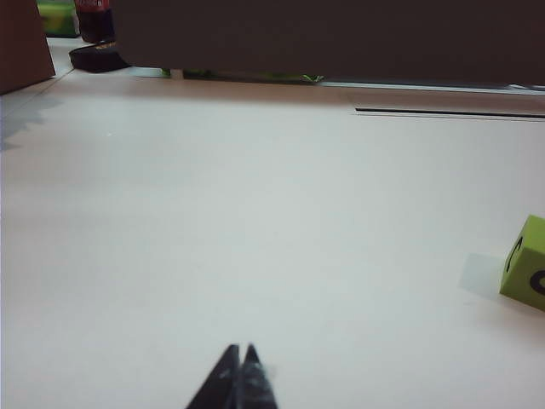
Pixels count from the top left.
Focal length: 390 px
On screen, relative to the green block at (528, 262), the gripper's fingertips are lower.
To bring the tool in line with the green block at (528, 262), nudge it right.
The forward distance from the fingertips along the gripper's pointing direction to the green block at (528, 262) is 169 mm.
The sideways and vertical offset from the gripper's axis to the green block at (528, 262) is 192 mm to the right and 97 mm down.
